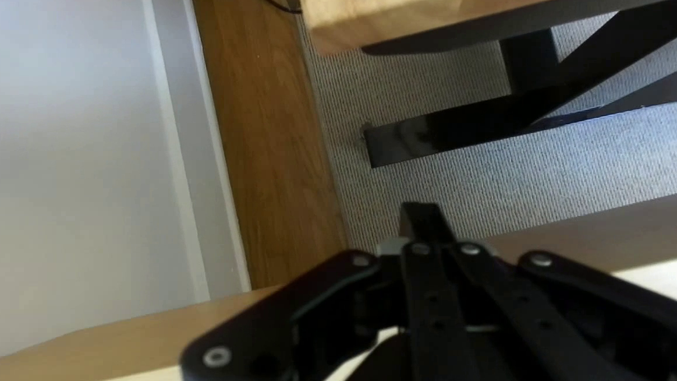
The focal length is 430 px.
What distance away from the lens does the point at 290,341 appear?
92mm

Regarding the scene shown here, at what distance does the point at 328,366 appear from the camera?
111mm

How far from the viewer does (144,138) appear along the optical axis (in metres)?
0.710

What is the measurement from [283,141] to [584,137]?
0.599 meters

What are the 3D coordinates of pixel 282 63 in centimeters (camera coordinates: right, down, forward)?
(-13.0, -29.3, 98.3)

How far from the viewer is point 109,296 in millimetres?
545

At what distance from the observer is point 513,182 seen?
78.1 cm

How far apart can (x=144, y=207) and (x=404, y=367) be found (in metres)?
0.664

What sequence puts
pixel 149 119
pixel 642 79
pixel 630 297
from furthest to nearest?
pixel 149 119, pixel 642 79, pixel 630 297

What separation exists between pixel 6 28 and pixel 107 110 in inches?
6.59

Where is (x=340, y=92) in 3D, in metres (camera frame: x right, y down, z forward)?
(0.005, -0.195, 0.845)

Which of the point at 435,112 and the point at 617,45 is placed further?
the point at 435,112

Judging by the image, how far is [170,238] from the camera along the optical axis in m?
0.717

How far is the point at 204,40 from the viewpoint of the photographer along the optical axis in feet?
3.349

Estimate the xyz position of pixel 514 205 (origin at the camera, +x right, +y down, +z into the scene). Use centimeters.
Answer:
(32.2, 2.7, 78.0)

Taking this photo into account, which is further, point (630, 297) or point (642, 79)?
point (642, 79)

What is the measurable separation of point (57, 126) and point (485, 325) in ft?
1.899

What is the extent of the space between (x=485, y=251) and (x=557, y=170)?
73.7cm

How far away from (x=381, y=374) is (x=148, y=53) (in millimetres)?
848

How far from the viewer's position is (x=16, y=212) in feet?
1.449

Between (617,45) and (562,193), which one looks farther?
(562,193)

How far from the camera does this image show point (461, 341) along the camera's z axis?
0.082 m

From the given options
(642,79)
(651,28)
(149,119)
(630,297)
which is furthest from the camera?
(149,119)
